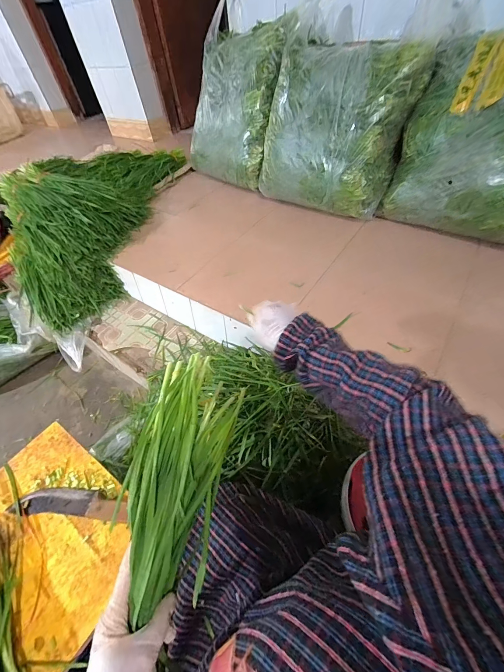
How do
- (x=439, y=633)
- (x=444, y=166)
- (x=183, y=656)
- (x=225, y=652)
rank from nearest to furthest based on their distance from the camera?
(x=439, y=633)
(x=225, y=652)
(x=183, y=656)
(x=444, y=166)

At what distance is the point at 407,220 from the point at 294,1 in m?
1.10

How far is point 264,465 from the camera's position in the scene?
1.886ft

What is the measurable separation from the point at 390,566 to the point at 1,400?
5.024 ft

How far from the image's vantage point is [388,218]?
117.5cm

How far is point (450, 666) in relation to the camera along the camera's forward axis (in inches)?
5.39

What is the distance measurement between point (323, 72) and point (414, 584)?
1.40m

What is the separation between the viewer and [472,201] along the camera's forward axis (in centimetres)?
91.8

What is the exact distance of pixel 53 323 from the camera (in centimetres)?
113.7

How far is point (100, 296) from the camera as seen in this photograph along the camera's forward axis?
1.21 meters

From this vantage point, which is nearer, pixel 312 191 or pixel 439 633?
pixel 439 633

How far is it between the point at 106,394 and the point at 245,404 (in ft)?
2.62

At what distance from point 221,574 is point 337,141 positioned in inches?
50.52

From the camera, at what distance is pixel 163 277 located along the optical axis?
1070 millimetres

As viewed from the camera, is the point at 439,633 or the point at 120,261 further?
the point at 120,261

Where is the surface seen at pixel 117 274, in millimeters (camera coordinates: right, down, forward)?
(-574, -260, 1204)

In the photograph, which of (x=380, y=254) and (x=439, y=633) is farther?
(x=380, y=254)

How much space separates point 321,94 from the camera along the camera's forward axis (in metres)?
1.02

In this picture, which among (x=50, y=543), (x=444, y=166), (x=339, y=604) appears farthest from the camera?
(x=444, y=166)

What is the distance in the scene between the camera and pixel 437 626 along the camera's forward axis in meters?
0.15

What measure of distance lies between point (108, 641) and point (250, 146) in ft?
5.22

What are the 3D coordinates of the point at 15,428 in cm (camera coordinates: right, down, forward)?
(-91.0, 35.4, 108.3)

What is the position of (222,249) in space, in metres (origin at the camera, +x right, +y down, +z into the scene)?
(-0.120, -0.349, 1.134)
